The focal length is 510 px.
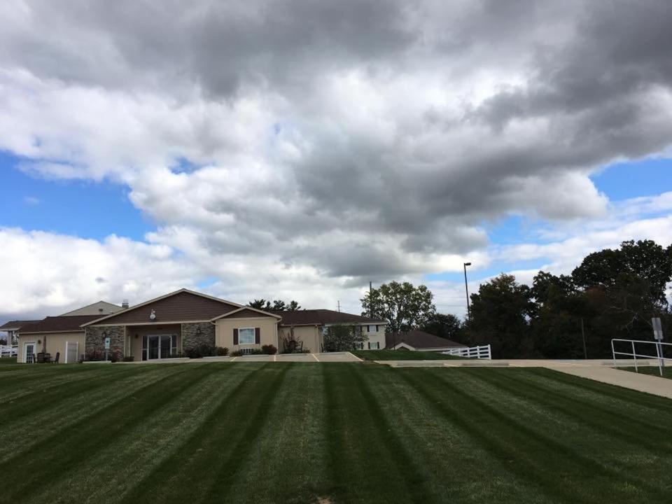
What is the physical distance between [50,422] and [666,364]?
22704 mm

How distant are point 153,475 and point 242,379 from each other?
7980 mm

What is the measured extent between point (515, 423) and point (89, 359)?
1299 inches

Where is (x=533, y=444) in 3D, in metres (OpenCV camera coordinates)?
(3.41, 3.32, 8.84)

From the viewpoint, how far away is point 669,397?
43.7ft

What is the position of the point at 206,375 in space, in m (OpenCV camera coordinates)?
(-4.08, 3.88, 16.11)

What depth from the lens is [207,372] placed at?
56.0 feet

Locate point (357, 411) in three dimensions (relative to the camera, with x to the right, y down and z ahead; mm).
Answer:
(477, 3559, 11453)

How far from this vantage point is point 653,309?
4722cm

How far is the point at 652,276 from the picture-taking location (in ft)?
207

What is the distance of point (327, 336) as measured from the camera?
42156mm

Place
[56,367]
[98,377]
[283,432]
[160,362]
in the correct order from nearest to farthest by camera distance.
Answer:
1. [283,432]
2. [98,377]
3. [56,367]
4. [160,362]

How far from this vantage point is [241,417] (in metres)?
10.8

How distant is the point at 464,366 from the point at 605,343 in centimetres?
3896

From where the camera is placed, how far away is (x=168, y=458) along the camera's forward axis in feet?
26.9

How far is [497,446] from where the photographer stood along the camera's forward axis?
877 centimetres

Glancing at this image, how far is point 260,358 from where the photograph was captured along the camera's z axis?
1076 inches

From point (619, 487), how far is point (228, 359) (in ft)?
79.5

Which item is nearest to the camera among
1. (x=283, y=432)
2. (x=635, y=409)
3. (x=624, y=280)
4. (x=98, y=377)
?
(x=283, y=432)

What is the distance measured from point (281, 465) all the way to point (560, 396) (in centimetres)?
864

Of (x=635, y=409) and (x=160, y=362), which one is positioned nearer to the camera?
(x=635, y=409)

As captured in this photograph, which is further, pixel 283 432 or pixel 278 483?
pixel 283 432

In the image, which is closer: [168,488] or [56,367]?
[168,488]
